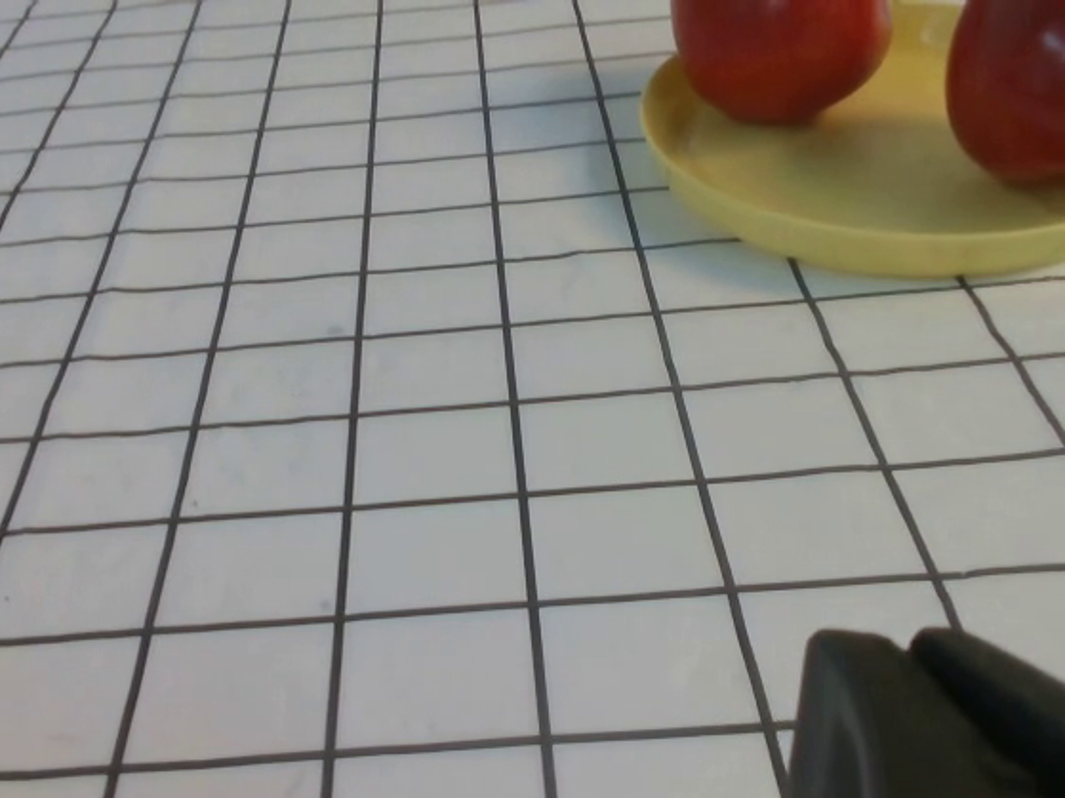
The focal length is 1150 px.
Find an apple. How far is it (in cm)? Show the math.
Location: (770, 61)
Endpoints: (683, 62), (881, 62)
Size in the image = 881 - 683 = 198 px
Actual size ≈ 6.9 cm
Distance from the camera = focal length × actual size / size in the image = 1150 × 6.9 / 198 = 40.1 cm
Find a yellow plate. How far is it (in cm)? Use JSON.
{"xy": [871, 189], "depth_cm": 40.3}
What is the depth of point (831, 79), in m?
0.406
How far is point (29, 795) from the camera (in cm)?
26.0
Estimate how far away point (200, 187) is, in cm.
46.6
